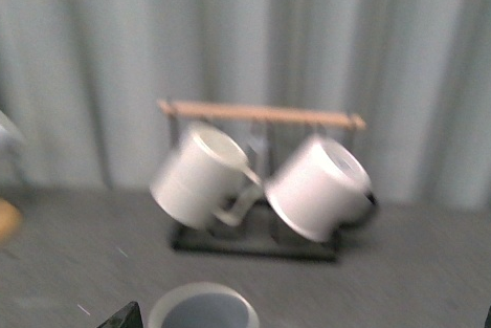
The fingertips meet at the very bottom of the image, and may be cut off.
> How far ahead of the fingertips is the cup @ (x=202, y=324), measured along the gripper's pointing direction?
The cup @ (x=202, y=324) lies ahead of the gripper tips, along the gripper axis, by 20.6 cm.
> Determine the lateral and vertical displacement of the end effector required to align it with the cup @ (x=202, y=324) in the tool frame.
The in-plane displacement from the gripper axis to the cup @ (x=202, y=324) amounts to 7.2 cm left and 20.5 cm down.
